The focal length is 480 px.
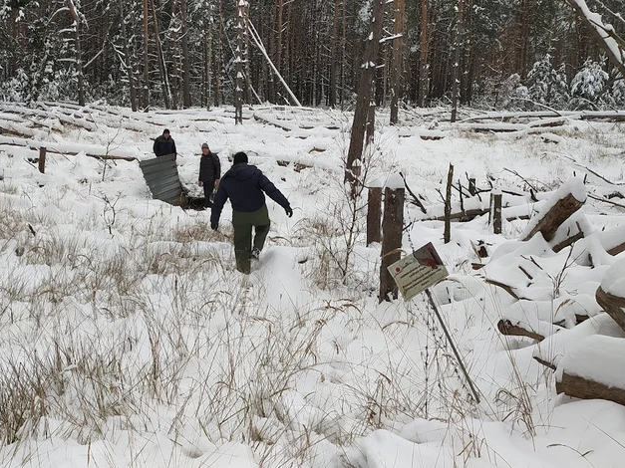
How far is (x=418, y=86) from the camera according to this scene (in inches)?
1471

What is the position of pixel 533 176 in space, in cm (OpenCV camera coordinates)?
(541, -141, 1237)

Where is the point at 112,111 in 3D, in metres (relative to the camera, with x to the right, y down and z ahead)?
(-9.18, -5.63, 21.12)

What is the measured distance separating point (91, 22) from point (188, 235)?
34.3 metres

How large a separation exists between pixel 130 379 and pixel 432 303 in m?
1.63

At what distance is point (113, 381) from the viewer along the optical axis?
7.97ft

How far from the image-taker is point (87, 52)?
3065cm

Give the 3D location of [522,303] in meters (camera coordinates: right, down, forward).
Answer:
(1.41, 0.47, 3.39)

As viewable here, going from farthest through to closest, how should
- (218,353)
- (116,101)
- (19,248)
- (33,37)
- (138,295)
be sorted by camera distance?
(116,101), (33,37), (19,248), (138,295), (218,353)

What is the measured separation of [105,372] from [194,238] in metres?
4.21

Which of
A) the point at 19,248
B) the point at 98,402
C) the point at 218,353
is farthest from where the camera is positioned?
the point at 19,248

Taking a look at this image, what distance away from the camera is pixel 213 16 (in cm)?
3122

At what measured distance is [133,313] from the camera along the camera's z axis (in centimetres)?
362

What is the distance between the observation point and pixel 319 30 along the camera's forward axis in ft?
123

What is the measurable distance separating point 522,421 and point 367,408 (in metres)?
0.72

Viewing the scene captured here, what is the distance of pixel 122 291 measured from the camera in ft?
13.0

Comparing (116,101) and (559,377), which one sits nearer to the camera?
(559,377)

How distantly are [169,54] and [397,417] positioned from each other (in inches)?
1393

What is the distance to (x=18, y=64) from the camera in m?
27.2

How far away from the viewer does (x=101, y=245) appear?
5.83 meters

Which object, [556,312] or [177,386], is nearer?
[177,386]

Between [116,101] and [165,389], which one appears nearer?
[165,389]

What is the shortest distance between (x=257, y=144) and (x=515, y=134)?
384 inches
